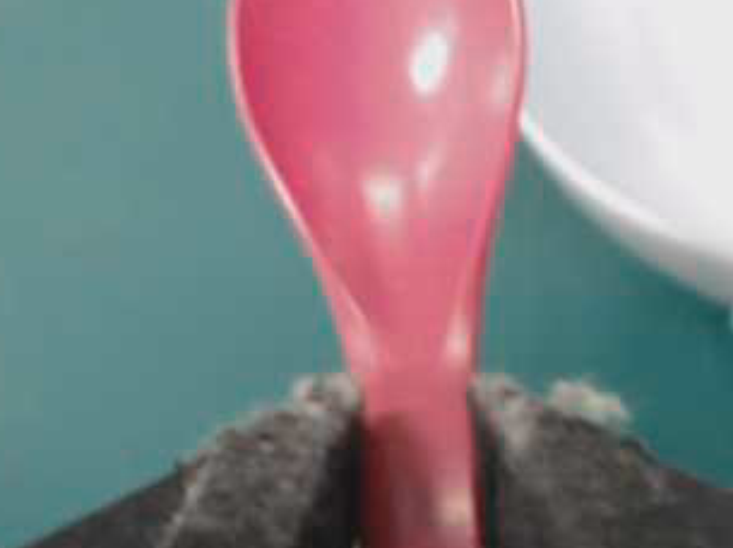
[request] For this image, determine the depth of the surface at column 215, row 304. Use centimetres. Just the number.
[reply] 35.6
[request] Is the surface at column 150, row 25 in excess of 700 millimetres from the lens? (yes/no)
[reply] No
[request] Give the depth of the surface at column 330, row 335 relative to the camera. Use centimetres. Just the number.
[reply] 34.4
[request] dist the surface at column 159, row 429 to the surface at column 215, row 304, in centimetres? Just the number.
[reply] 3.3
